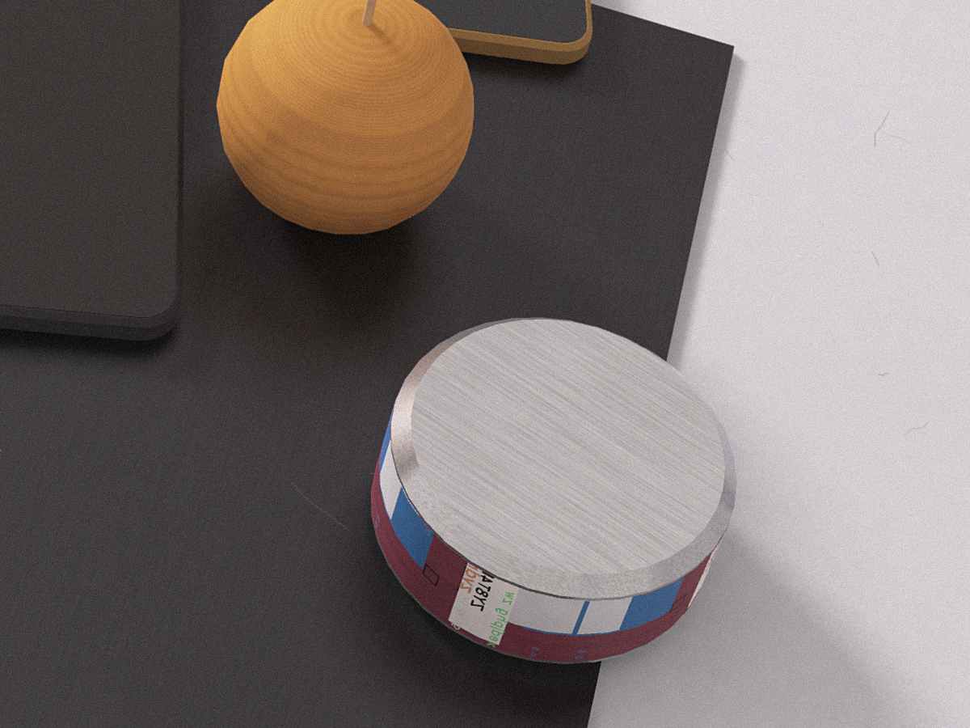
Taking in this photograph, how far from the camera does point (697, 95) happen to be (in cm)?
85.6

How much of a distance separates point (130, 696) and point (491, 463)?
10.0cm

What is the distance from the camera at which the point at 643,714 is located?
0.717m

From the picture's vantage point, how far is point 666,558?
700 millimetres

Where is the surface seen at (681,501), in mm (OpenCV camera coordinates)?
(47, 33, 712)

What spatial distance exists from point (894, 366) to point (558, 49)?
0.132m

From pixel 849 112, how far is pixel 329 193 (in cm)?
18.5

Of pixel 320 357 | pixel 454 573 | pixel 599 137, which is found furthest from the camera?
pixel 599 137

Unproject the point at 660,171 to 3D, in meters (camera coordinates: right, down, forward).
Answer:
(0.049, -0.053, 0.833)

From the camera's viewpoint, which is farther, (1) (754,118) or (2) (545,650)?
(1) (754,118)

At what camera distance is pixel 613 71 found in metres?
0.855

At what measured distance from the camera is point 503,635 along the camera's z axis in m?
0.706

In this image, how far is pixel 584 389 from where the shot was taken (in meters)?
0.729

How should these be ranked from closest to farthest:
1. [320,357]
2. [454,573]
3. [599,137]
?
[454,573] < [320,357] < [599,137]

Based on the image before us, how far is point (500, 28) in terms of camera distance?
844 millimetres

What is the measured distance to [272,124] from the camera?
752mm

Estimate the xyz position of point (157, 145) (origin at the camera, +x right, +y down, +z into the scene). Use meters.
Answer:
(-0.086, -0.057, 0.788)

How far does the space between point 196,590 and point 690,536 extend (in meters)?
0.117

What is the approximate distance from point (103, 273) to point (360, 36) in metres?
0.088

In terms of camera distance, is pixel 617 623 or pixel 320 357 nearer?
pixel 617 623

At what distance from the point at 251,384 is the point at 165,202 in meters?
0.057

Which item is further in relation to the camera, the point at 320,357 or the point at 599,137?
the point at 599,137

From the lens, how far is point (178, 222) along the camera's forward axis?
773 millimetres
